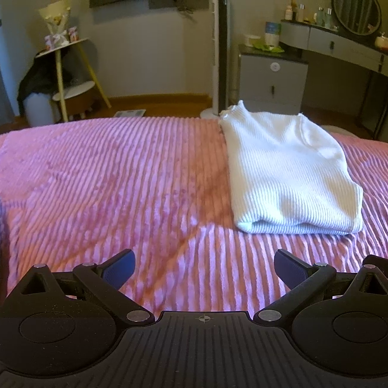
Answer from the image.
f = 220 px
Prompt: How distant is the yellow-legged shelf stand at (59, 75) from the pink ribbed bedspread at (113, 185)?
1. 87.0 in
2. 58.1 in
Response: 2

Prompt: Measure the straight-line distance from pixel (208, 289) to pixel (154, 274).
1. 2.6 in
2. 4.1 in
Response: 1

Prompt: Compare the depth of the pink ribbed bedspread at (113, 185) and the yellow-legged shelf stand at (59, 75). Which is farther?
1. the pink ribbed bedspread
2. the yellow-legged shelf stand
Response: 2

